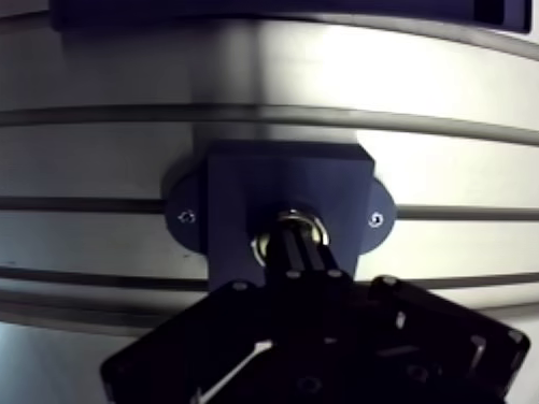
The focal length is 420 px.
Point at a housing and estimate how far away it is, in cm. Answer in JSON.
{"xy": [241, 183], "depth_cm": 18.0}
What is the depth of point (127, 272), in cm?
23.2
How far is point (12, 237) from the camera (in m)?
0.23
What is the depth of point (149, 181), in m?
0.21
